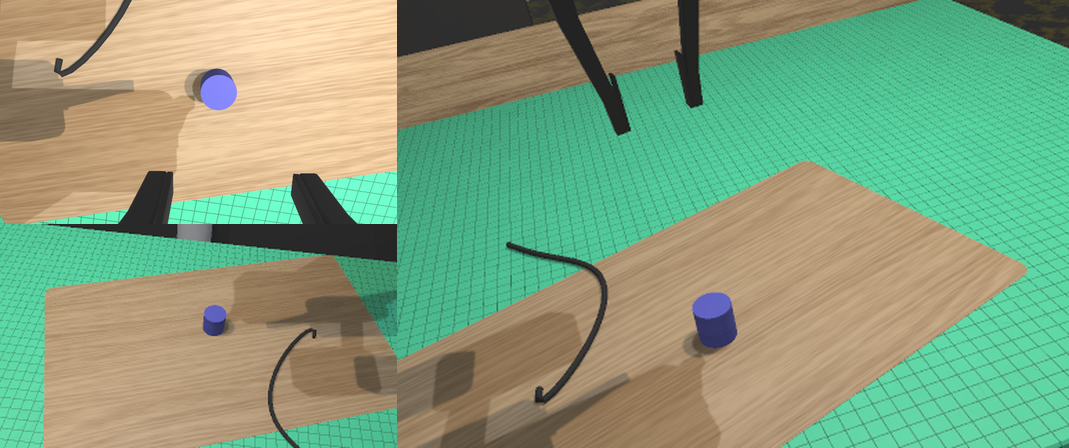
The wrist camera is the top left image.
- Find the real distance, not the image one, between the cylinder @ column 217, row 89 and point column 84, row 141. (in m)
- It comes to 0.153 meters.
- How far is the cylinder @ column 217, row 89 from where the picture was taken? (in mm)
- It's about 283 millimeters away.
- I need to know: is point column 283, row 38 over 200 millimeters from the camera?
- yes
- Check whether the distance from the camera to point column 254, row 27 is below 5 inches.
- no
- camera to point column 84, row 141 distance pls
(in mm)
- Depth: 334 millimeters.
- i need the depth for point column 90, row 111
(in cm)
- It's about 32.4 centimeters away.
